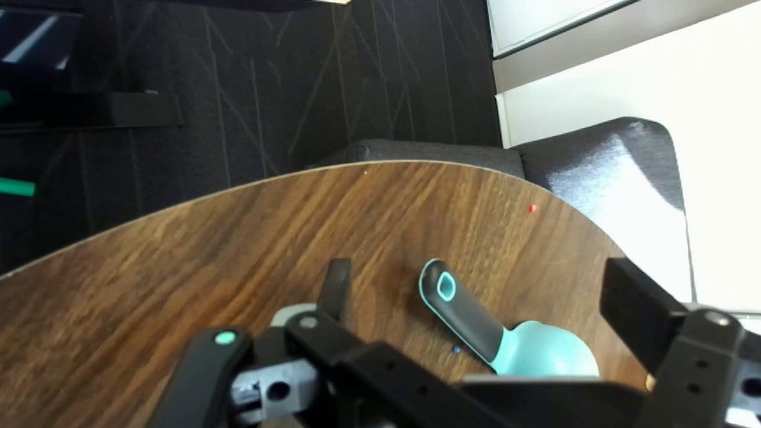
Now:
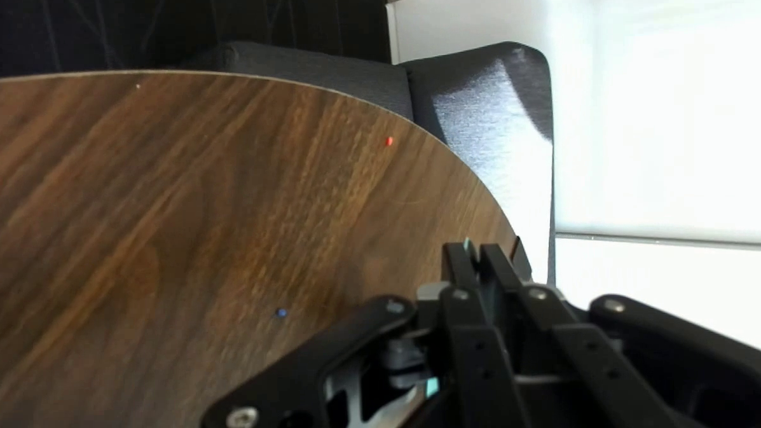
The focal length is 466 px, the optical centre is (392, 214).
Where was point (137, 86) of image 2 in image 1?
[365, 172]
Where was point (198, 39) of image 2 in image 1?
[332, 141]
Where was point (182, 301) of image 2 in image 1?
[389, 330]
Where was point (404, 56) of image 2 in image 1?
[515, 140]
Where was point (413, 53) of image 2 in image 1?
[524, 137]
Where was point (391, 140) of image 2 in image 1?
[534, 208]
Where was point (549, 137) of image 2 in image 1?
[680, 207]
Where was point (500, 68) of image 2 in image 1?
[617, 143]
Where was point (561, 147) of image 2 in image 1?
[693, 217]
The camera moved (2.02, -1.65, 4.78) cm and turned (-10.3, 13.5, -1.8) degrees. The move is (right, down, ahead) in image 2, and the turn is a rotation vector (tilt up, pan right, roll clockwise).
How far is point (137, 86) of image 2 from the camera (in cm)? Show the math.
In image 1: (365, 172)
Lens distortion: small
With the camera's turn undone = (365, 172) rotated by (10.3, -13.5, 1.8) degrees = (251, 78)
Shift in x = 251 − 137 = 114 px
Pixels from centre = 251 − 392 = -141 px
Depth = (focal length × move right − pixels from centre × move ahead) / shift = (466 × 2.02 − (-141) × 4.78) / 114 = (941.32 − (-673.98)) / 114 = 1615.3 / 114 = 14.2 cm
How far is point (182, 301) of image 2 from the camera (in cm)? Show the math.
In image 1: (389, 330)
Lens distortion: small
With the camera's turn undone = (389, 330) rotated by (10.3, -13.5, 1.8) degrees = (276, 244)
Shift in x = 276 − 182 = 94 px
Pixels from centre = 276 − 392 = -116 px
Depth = (focal length × move right − pixels from centre × move ahead) / shift = (466 × 2.02 − (-116) × 4.78) / 94 = (941.32 − (-554.48)) / 94 = 1495.8 / 94 = 15.9 cm
